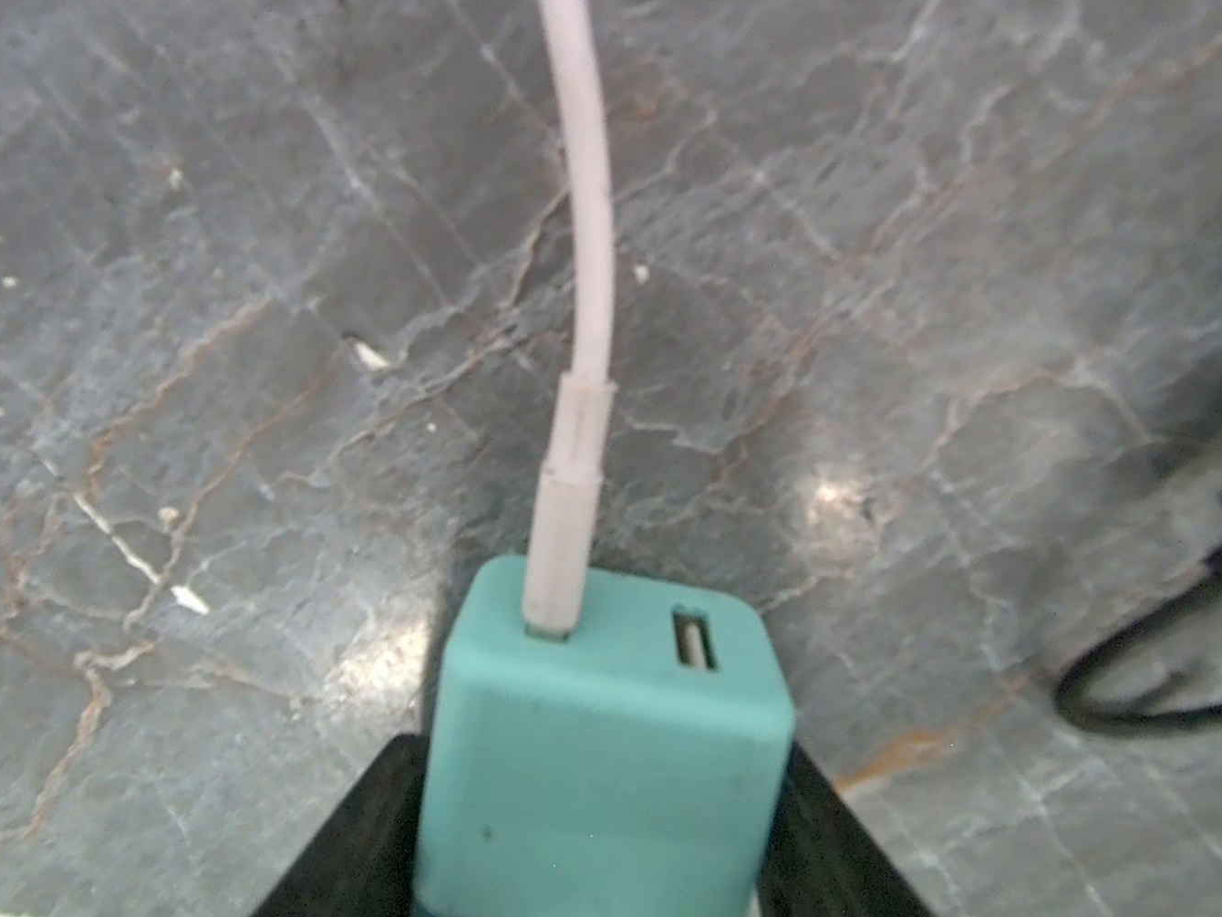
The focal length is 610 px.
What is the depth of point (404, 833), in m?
0.08
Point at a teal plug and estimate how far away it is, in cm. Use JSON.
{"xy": [610, 740], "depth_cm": 6.7}
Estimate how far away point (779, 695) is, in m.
0.07
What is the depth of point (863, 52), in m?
0.07
